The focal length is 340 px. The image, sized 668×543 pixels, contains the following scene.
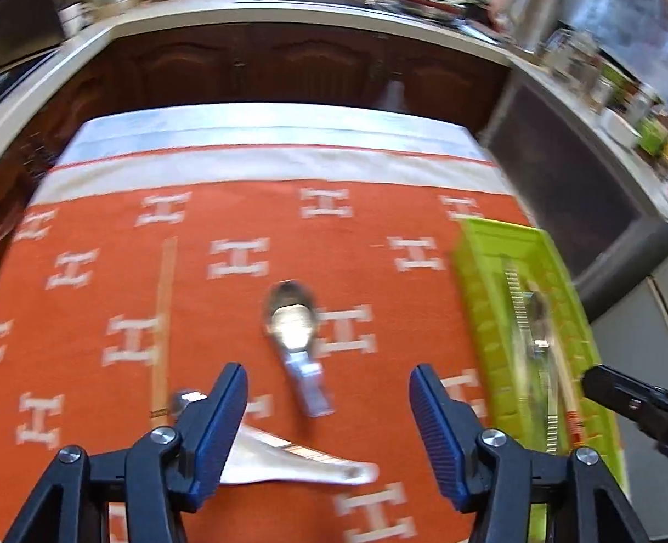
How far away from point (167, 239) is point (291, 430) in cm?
20.9

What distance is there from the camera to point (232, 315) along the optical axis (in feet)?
0.863

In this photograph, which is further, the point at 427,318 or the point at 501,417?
the point at 427,318

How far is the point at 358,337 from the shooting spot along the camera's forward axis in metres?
0.271

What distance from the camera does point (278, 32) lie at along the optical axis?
25.77 inches

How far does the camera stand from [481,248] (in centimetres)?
34.3

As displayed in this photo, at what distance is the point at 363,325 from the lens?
27.8cm

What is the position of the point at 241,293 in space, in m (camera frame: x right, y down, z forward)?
(-0.078, 0.018, 0.276)

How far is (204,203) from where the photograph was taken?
330mm

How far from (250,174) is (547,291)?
358 mm

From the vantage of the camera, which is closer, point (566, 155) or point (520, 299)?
point (520, 299)

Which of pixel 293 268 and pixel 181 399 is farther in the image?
pixel 293 268

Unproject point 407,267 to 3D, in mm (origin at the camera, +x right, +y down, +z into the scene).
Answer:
(72, -4, 323)

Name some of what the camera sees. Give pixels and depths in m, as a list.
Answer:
- wooden chopstick (163, 326): 0.245 m
- green tray (477, 287): 0.290 m
- white ceramic spoon (296, 465): 0.193 m
- steel spoon (296, 339): 0.254 m

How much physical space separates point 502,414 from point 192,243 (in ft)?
1.026

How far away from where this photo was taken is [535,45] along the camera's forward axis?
2.432ft

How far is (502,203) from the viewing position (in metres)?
0.427

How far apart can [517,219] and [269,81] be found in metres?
0.683
